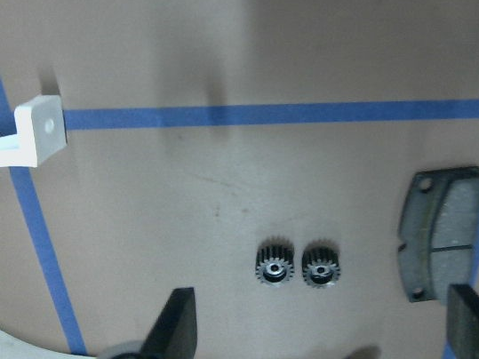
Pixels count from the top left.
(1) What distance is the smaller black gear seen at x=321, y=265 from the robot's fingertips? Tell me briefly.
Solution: Right now, the smaller black gear seen at x=321, y=265 is 0.065 m from the gripper tips.
